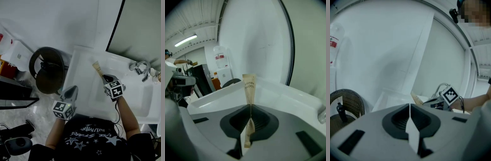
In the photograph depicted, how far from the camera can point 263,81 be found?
0.946ft

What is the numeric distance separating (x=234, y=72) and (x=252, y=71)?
0.598 m

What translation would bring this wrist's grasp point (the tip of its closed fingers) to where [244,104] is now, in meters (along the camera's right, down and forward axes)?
(-0.013, 0.058, 0.104)

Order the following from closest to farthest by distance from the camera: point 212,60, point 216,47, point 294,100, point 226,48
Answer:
point 294,100, point 216,47, point 226,48, point 212,60

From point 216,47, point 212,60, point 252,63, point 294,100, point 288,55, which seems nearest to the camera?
point 294,100

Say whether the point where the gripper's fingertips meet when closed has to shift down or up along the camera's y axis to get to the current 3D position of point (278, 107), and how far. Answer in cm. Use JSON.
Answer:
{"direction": "down", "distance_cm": 6.3}

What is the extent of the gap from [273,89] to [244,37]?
460 millimetres

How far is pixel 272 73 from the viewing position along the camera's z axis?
22.8 centimetres

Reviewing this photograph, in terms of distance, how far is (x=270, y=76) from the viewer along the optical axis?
0.806 feet

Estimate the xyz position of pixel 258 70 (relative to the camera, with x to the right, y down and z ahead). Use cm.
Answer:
(8.8, -7.1, 32.8)

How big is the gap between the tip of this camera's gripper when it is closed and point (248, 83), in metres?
0.053

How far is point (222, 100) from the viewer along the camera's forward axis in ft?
0.778

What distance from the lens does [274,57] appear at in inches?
7.46

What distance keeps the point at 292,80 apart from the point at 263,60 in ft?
0.839

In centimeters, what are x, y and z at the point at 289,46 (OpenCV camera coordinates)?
(24.5, -19.6, 16.5)

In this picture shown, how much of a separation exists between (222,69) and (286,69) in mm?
1023

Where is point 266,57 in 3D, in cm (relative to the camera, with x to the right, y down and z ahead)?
(11.2, -13.0, 22.9)

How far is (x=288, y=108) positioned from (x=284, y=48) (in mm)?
261

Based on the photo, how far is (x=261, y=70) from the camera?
11.53 inches

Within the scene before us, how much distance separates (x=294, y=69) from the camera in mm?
212

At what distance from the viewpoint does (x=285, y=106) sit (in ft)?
0.464

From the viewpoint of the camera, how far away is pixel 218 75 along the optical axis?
0.923 m

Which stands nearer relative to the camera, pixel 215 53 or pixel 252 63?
pixel 252 63

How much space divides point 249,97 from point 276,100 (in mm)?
156

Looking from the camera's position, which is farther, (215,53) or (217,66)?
(217,66)

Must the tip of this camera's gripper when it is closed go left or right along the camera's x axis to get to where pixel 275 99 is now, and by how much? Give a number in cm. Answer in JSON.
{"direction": "right", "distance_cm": 13.1}

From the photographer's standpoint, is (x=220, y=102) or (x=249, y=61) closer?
(x=220, y=102)
